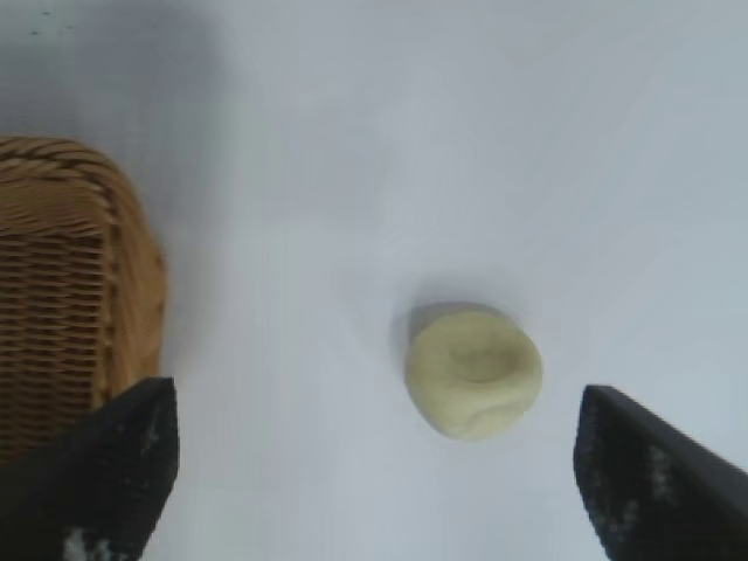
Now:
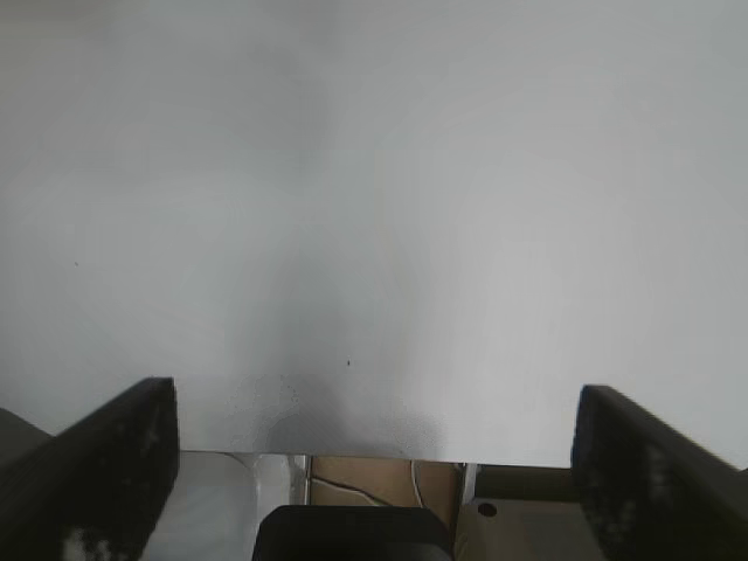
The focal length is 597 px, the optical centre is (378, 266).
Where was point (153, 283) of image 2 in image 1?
out of view
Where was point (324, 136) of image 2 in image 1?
out of view
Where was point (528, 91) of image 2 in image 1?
out of view
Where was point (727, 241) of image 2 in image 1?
out of view
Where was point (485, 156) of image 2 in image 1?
out of view
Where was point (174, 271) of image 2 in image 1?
out of view
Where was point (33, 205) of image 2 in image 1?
out of view
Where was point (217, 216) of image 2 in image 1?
out of view
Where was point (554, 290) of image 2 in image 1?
out of view
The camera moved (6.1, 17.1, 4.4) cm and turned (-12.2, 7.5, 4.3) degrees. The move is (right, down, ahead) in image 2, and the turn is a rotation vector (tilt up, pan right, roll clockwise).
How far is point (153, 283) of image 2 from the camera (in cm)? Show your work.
In image 1: out of view, so can't triangulate
Depth ≈ 28.8 cm
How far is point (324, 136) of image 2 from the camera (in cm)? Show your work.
In image 1: out of view, so can't triangulate
Depth ≈ 27.8 cm
